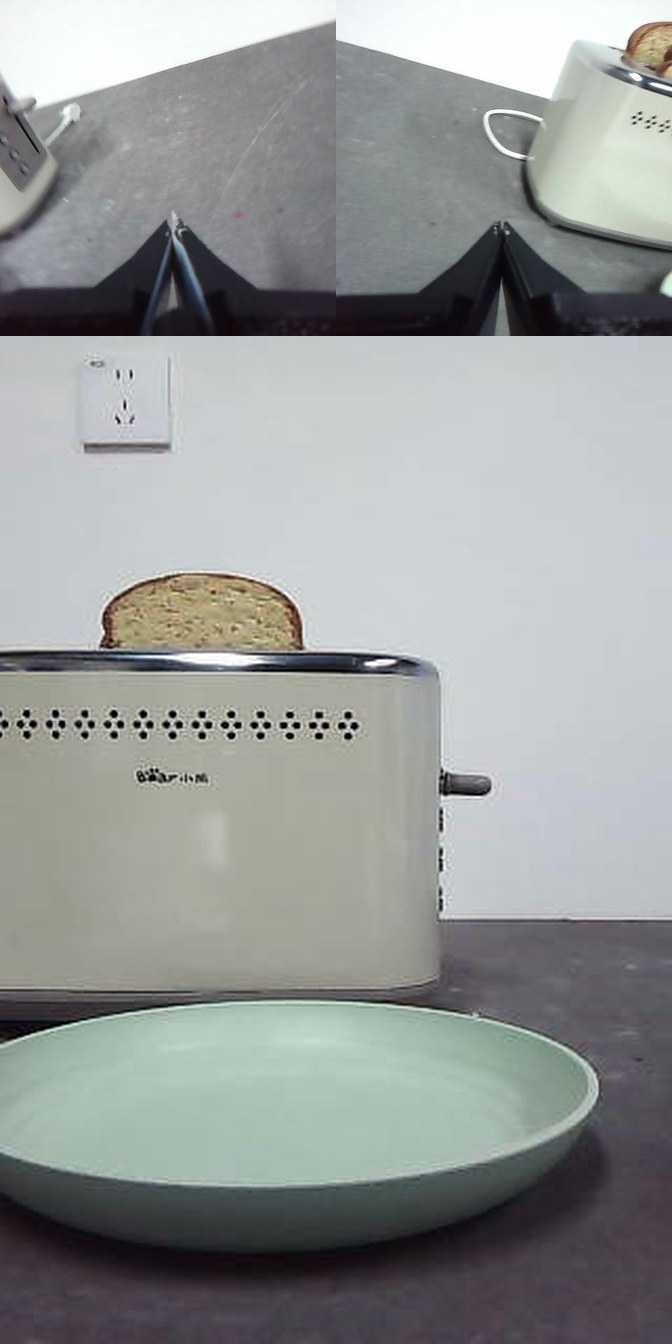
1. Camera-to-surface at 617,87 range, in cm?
27.4 cm
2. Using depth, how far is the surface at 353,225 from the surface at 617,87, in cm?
26.1 cm
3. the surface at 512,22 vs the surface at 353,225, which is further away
the surface at 512,22
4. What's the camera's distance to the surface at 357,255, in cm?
26.1 cm
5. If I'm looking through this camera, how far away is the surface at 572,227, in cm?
35.7 cm
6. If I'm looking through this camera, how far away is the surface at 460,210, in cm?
34.4 cm
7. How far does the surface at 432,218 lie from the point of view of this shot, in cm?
32.2 cm
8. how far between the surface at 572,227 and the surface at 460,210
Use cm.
12.7 cm
